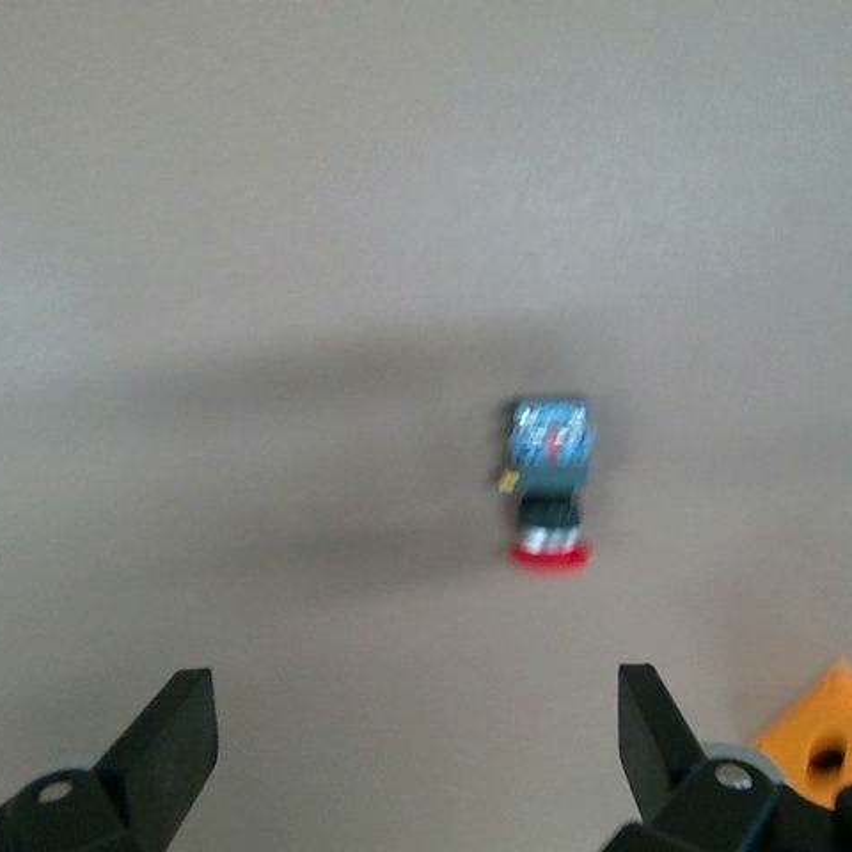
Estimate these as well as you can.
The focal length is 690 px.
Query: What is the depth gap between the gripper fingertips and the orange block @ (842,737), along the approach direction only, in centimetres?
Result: around 14.0 cm
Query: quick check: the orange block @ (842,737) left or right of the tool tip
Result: right
